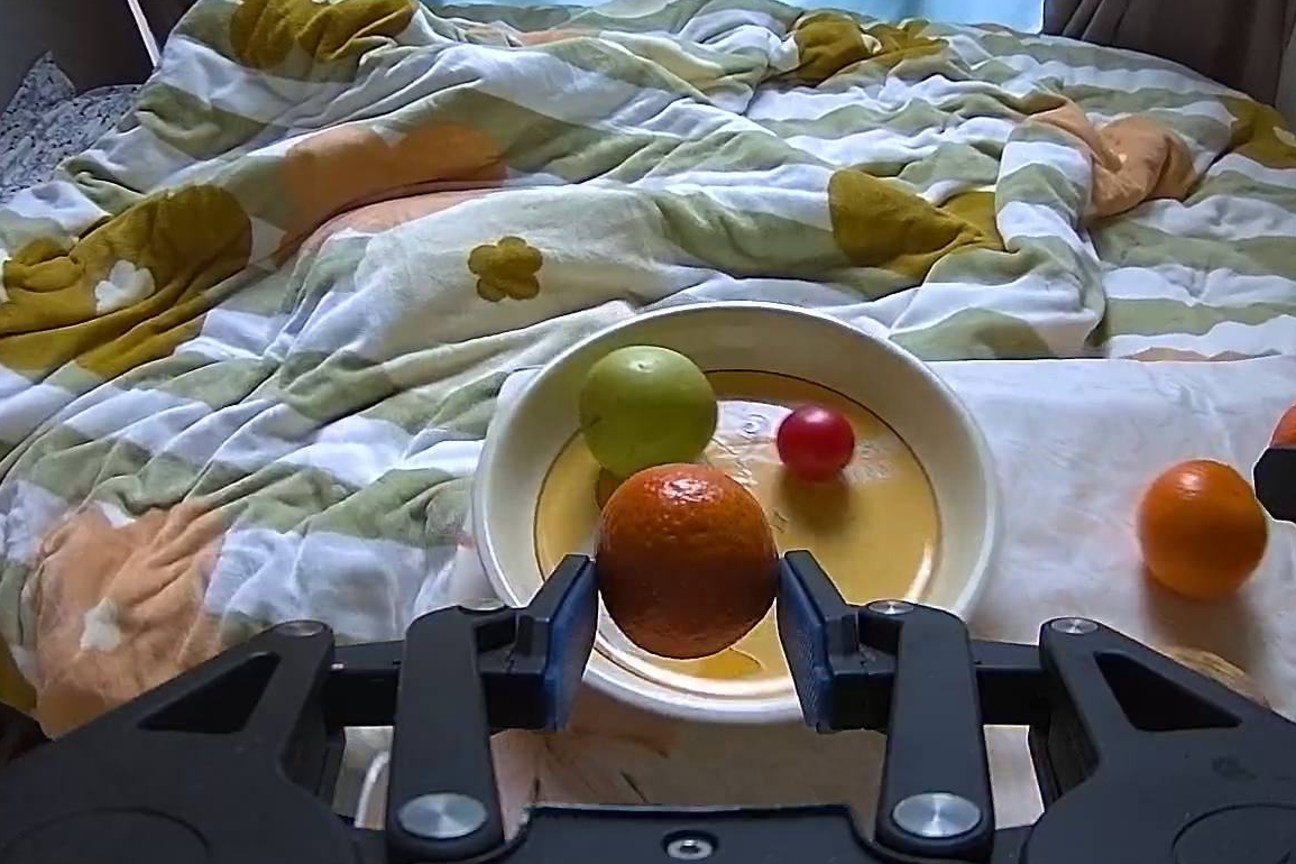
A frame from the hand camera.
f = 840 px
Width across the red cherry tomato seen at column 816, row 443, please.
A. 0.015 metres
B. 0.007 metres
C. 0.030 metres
C. 0.030 metres
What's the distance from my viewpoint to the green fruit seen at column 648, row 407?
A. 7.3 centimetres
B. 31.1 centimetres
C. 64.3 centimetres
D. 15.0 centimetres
B. 31.1 centimetres
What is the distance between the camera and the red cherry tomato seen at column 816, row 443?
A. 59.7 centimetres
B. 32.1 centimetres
B. 32.1 centimetres
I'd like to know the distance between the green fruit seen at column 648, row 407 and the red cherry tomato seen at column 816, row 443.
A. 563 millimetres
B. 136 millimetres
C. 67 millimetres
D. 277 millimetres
C. 67 millimetres
